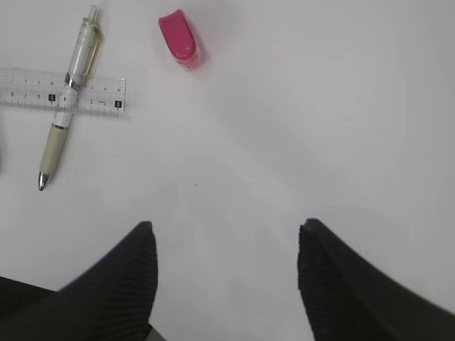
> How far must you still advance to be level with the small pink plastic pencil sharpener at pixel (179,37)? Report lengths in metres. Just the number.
0.149
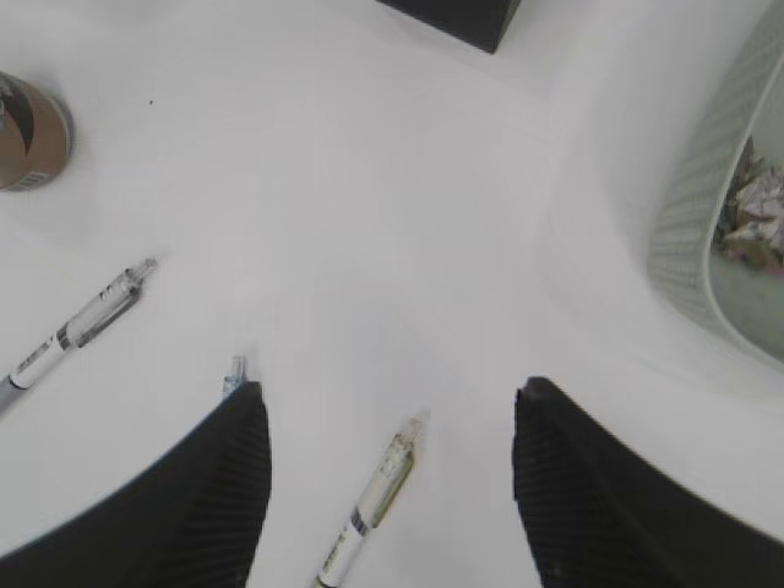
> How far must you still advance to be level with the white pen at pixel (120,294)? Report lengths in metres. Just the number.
0.183
